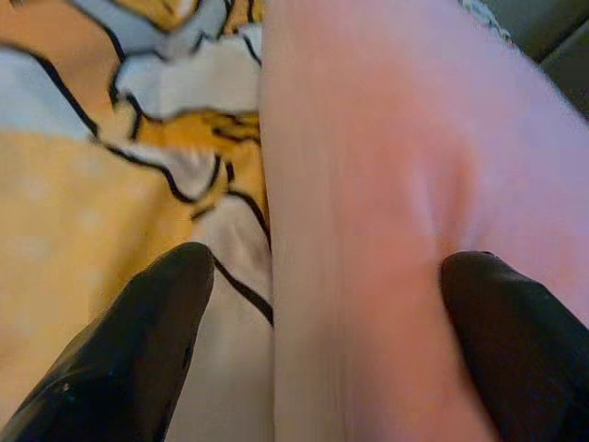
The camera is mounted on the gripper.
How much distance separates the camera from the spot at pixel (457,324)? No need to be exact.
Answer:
4 inches.
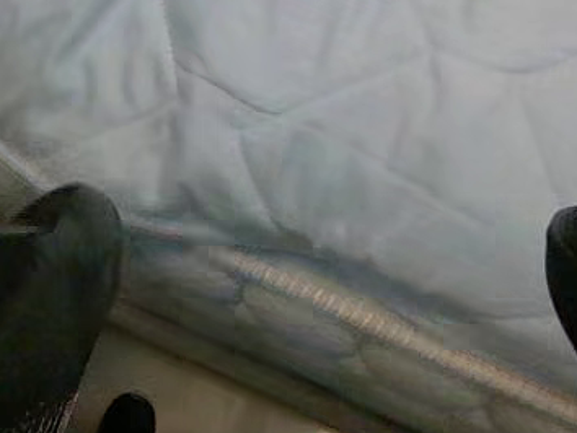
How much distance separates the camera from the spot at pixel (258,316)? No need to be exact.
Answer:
15 inches.
